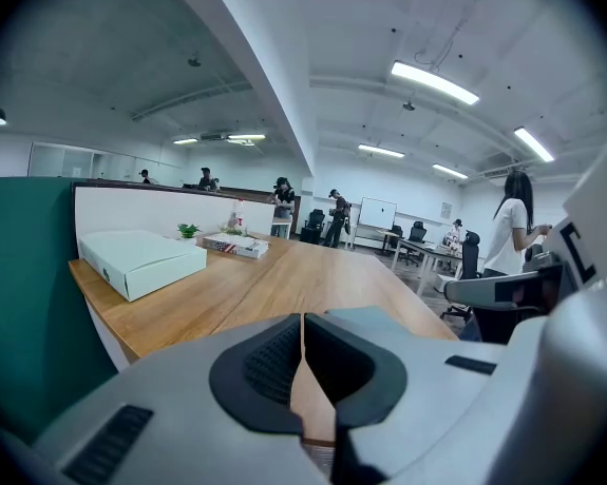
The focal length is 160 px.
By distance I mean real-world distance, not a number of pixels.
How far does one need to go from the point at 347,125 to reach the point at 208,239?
4.664m

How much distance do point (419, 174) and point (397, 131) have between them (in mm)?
2007

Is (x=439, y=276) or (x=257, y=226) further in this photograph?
(x=439, y=276)

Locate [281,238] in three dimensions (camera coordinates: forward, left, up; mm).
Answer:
(1042, 146, 24)

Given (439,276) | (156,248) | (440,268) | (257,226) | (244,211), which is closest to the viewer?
(156,248)

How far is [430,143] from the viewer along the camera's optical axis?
10.617ft

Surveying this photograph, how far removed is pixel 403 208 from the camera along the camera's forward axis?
4.748 metres

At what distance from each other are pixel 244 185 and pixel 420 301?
225.57 inches

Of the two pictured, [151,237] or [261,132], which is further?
[261,132]

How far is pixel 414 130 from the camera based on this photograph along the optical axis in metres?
2.962

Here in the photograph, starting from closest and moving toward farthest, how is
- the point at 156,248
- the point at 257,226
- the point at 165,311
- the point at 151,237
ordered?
the point at 165,311
the point at 156,248
the point at 151,237
the point at 257,226

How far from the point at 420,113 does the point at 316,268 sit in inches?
160.32

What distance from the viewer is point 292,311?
1.048ft

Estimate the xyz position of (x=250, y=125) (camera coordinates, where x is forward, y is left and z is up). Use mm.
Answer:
(3925, 1549, 3448)

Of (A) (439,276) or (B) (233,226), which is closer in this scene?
(B) (233,226)

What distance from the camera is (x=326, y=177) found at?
192.92 inches

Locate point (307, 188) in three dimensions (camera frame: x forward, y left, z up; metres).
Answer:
(5.028, -0.141, 1.776)

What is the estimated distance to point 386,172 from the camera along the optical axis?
15.153 ft

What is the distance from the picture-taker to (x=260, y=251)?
2.013 feet

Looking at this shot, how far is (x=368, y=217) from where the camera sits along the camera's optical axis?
498.2cm

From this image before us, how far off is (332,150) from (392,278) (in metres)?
5.178

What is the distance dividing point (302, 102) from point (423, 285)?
349.7 cm

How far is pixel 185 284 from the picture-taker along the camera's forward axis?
315 mm
